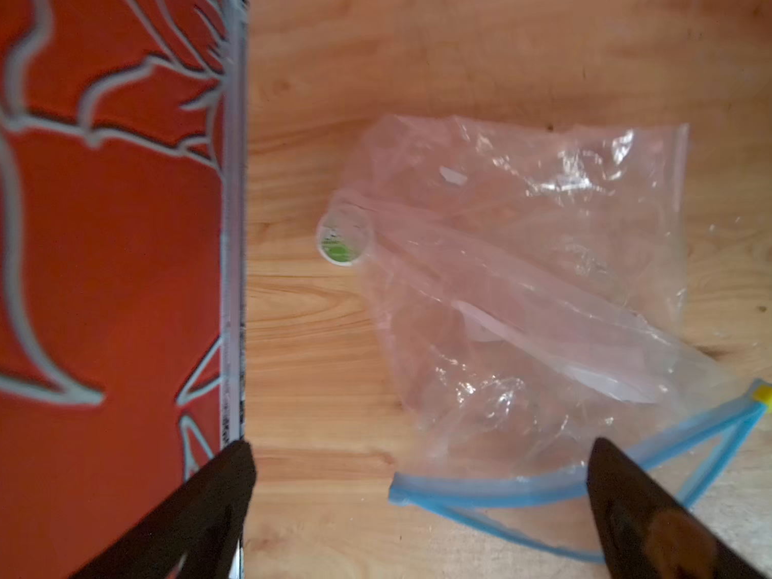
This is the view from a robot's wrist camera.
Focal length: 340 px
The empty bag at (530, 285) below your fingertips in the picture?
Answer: No
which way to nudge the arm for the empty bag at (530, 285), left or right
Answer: Right
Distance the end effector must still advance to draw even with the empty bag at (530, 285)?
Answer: 16.0 cm
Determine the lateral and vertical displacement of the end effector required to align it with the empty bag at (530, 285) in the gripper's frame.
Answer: Right: 8.6 cm / down: 4.2 cm
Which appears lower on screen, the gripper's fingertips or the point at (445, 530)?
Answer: The point at (445, 530)
